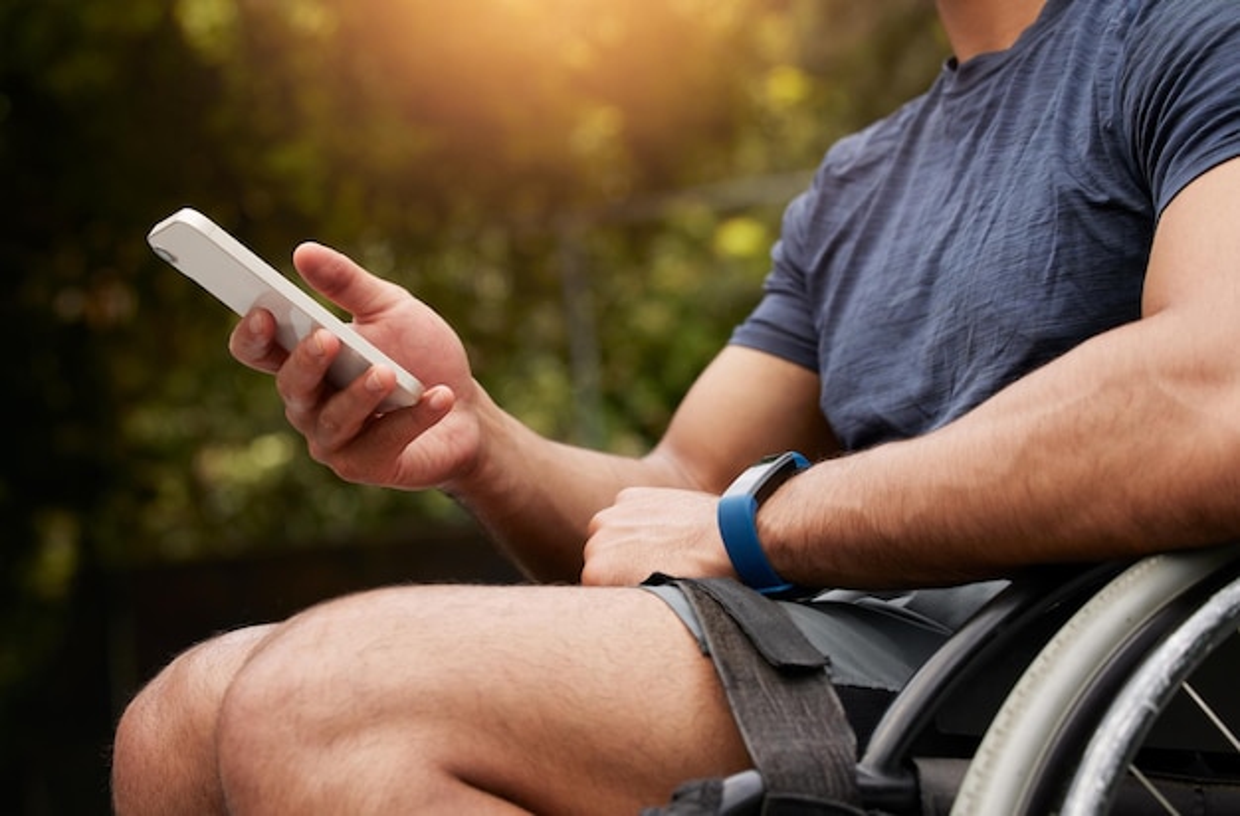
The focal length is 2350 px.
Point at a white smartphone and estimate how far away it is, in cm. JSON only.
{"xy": [272, 296], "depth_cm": 106.2}
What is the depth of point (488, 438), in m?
1.236
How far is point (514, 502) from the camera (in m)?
1.246
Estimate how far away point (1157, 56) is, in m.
1.030
